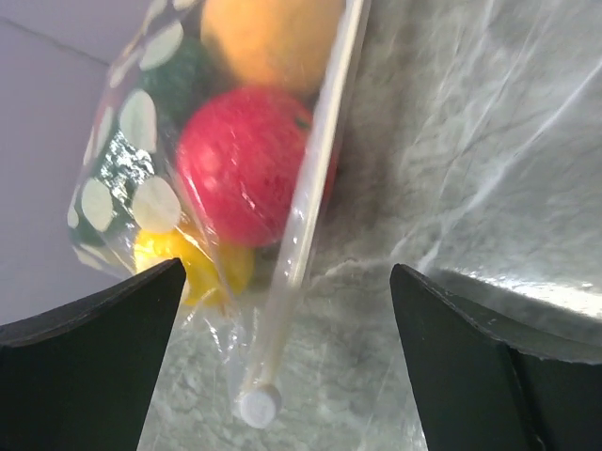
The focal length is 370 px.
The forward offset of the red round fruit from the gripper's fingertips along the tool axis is five centimetres.
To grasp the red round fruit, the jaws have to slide left.
